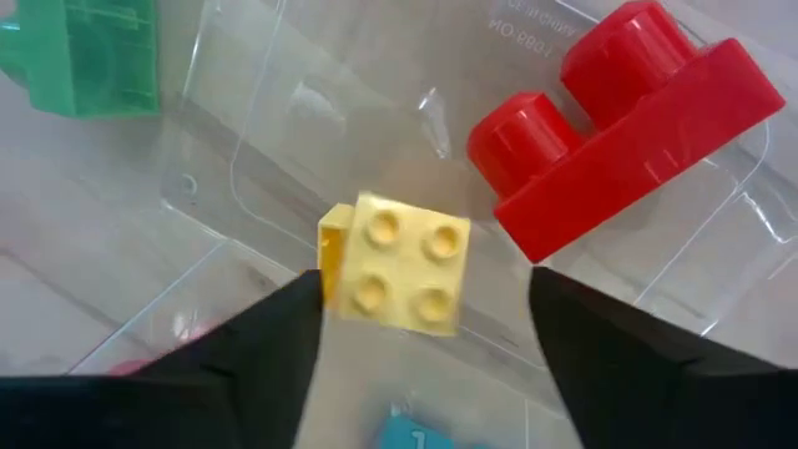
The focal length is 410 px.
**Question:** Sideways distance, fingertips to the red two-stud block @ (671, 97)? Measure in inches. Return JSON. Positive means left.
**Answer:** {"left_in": -2.0}

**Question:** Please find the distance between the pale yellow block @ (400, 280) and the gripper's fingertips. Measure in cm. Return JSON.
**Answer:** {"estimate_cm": 1.2}

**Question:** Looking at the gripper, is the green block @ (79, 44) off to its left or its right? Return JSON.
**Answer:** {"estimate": "left"}

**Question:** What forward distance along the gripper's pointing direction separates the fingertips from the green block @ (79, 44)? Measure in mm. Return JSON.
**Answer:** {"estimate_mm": 35}

